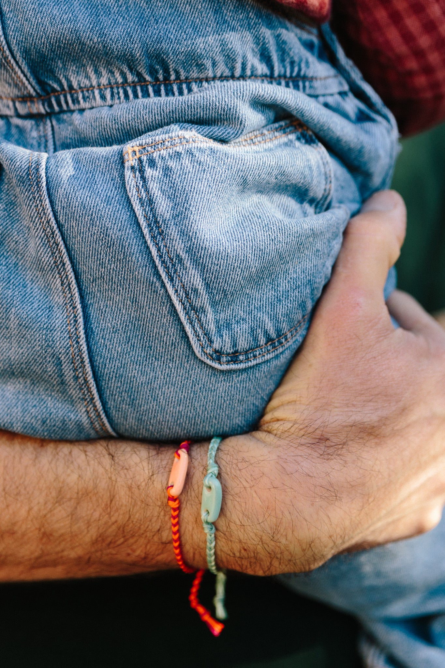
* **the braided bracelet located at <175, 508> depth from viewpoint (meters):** 0.261
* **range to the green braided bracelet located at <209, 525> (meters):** 0.259
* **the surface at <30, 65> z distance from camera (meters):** 0.238
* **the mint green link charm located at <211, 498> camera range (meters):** 0.256
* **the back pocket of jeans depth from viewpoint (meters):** 0.239
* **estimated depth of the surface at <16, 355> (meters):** 0.244
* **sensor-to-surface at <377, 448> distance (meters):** 0.272
